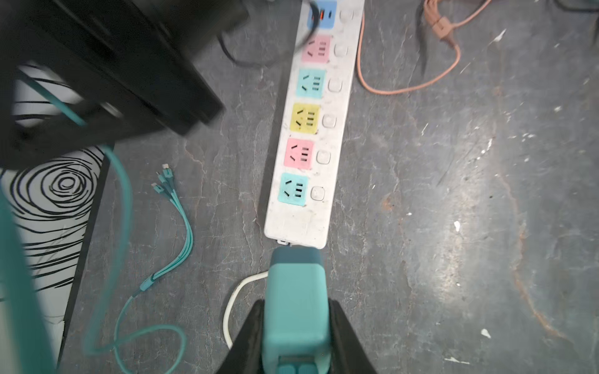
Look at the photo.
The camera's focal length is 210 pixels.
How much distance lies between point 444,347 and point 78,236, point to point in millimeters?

~574 millimetres

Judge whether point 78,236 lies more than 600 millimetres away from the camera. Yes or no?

no

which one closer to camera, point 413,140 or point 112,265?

point 413,140

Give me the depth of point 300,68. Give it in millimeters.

~266 millimetres

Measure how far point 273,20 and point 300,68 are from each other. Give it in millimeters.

~107 millimetres

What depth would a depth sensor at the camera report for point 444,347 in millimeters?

~246 millimetres

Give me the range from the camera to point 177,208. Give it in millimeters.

~309 millimetres

